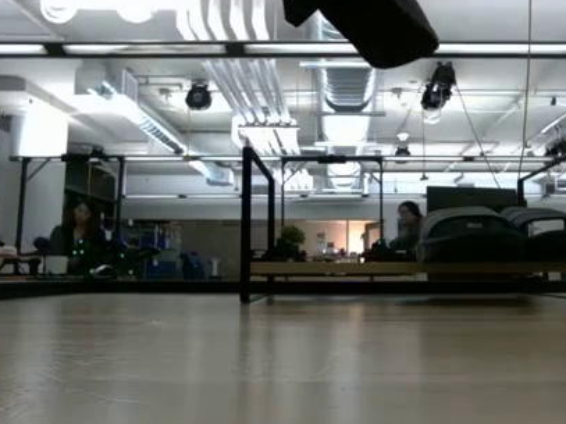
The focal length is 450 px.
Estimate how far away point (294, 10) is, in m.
0.447
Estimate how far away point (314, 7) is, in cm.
44.8
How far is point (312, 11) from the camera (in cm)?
45.2
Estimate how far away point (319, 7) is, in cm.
44.9
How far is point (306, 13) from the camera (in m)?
0.452
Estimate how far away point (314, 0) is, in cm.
44.0
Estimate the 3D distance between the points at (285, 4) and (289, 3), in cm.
0.6
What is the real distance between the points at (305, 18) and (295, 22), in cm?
1.1
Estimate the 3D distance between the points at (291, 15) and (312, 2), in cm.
2.5
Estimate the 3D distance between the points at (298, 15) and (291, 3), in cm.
1.4
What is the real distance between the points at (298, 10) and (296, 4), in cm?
0.6
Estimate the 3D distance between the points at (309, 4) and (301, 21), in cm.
2.1
